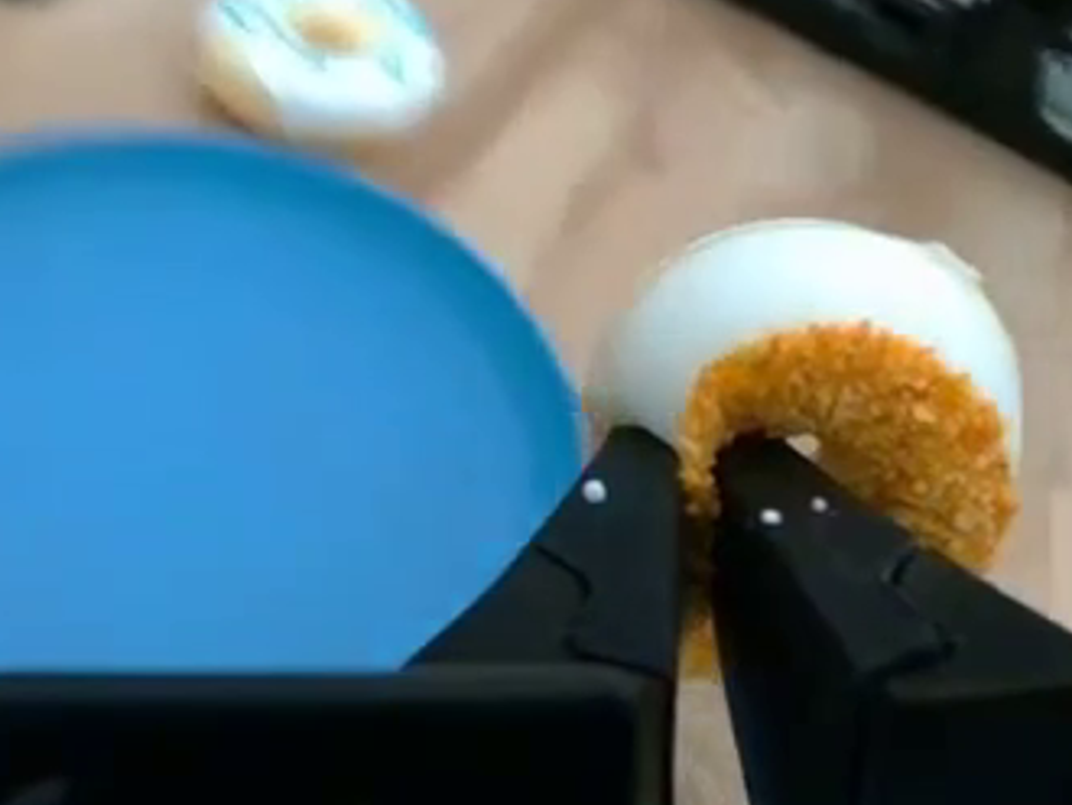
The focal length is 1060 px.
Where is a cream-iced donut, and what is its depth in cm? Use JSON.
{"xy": [326, 60], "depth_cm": 35.2}
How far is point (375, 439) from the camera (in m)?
0.271
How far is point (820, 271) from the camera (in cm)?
10.4
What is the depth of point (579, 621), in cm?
6.4
